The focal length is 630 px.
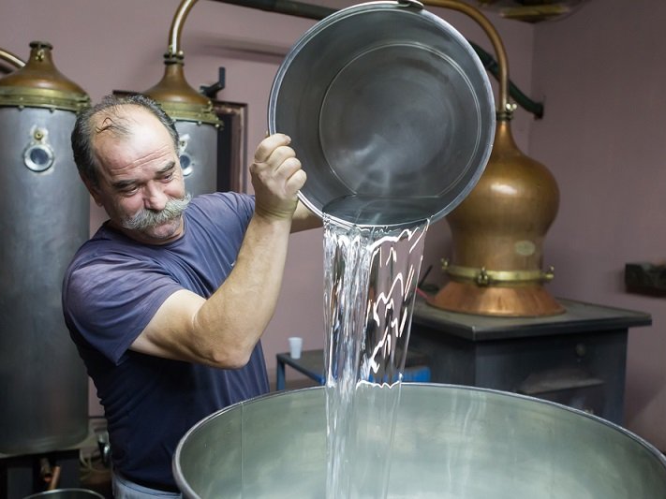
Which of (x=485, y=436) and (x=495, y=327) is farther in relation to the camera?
(x=495, y=327)

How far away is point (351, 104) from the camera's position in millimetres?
1059

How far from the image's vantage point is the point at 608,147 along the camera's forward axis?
103 inches

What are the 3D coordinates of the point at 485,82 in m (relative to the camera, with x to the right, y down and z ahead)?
(0.21, -0.23, 0.87)

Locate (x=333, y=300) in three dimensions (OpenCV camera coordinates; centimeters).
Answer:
(0, 9, 108)

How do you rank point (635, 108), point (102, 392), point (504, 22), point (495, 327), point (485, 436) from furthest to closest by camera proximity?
1. point (504, 22)
2. point (635, 108)
3. point (495, 327)
4. point (102, 392)
5. point (485, 436)

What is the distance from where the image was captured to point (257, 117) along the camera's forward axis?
247 centimetres

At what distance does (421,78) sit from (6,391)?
1537 mm

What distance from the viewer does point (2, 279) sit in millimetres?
1818

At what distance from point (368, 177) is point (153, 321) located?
43 cm

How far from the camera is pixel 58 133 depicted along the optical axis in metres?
1.80

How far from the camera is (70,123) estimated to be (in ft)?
5.99

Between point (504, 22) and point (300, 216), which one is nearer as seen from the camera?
point (300, 216)

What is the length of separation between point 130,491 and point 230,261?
18.5 inches

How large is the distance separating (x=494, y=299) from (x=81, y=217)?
1273mm

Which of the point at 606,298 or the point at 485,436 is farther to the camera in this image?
the point at 606,298

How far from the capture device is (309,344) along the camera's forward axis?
264 centimetres

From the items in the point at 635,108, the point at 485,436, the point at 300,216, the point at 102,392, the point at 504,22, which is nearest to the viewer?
the point at 485,436

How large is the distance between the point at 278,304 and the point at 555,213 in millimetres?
1118

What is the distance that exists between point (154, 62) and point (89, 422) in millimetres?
1296

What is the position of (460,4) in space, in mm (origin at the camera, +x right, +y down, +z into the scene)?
(403, -777, 1980)

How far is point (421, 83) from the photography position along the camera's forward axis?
1.01 m

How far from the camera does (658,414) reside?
2437 mm
